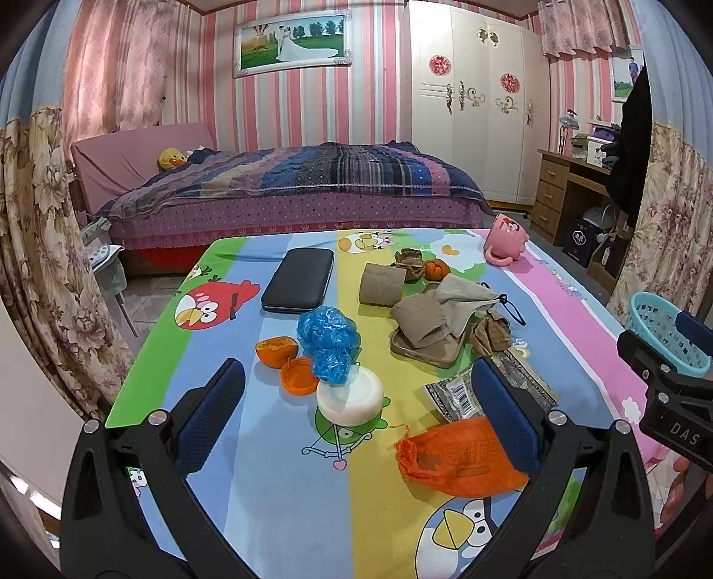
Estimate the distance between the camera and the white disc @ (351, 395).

Looks like 0.22 meters.

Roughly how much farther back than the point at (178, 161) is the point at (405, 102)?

Around 0.68 meters deeper.

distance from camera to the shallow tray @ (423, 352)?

About 0.28 meters.

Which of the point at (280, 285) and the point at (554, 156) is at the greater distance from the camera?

I think the point at (554, 156).

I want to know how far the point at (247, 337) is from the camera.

0.31 meters.

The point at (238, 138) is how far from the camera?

Looks like 2.66 meters.

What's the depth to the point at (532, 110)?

Close to 1.98 meters.

